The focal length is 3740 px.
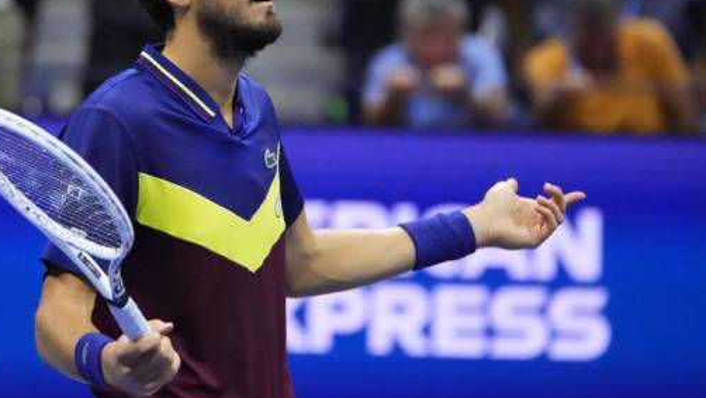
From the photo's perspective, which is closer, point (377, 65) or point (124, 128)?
point (124, 128)

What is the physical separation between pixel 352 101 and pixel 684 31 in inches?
94.1

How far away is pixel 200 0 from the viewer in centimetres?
827

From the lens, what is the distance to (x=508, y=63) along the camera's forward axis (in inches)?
577

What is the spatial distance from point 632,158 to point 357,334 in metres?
1.16

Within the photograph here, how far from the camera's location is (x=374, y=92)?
14.0 meters

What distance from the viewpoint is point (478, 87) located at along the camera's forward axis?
14.1 metres

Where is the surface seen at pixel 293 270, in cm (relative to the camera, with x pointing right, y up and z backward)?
(-14, -17, -901)

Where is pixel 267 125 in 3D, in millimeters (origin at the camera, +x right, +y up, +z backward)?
(-194, 167, -8544)

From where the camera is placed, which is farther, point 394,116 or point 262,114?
point 394,116

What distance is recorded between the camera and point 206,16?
27.1ft

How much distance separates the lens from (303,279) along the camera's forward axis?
9008 millimetres

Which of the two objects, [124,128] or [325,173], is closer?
[124,128]

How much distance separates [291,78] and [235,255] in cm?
627

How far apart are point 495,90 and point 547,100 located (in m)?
0.28

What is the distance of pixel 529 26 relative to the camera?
15.6 meters

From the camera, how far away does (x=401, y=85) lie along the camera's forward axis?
14.0 metres

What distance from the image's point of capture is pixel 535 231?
896 centimetres

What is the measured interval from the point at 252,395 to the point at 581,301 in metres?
5.26

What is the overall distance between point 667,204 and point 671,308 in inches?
14.8

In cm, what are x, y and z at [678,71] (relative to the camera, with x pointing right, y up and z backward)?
(130, 51, -1492)
